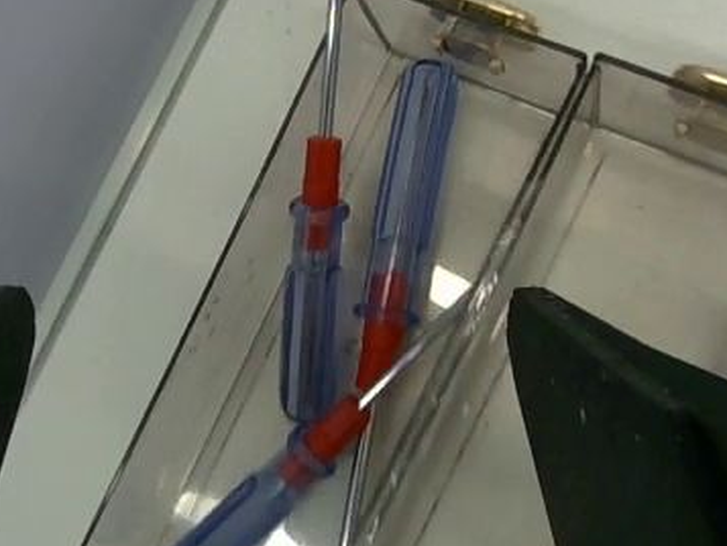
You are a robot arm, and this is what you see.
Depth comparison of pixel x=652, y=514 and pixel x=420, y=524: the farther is pixel x=420, y=524.
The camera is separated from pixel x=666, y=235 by 29 cm.
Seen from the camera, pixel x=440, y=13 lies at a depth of 28 cm.
